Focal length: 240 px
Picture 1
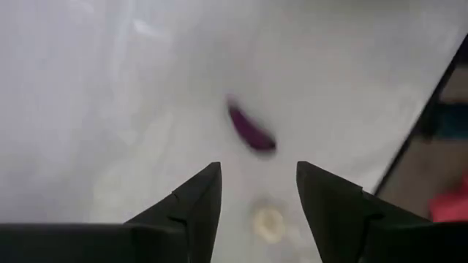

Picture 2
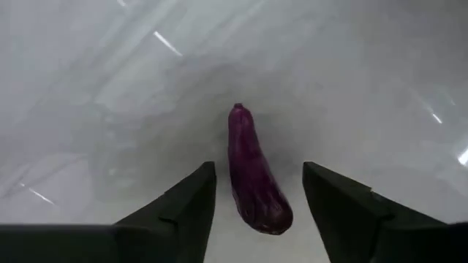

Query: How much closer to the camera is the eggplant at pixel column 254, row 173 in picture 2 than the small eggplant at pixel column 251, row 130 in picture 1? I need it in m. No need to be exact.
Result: 0.13 m
